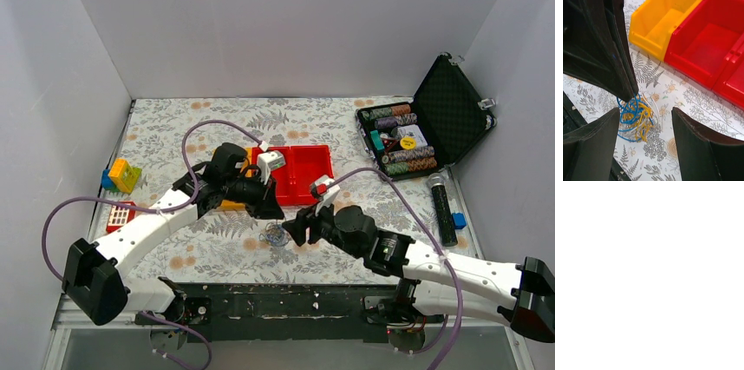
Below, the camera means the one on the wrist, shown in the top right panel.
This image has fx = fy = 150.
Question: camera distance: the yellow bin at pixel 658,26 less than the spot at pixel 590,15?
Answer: nope

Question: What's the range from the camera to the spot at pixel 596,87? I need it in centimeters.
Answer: approx. 38.7 cm

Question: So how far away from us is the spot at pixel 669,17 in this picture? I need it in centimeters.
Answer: approx. 42.1 cm

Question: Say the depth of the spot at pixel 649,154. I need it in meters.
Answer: approx. 0.293 m

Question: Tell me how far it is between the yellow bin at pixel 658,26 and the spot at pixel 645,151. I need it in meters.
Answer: approx. 0.327 m

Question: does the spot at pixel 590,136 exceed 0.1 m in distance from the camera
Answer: nope

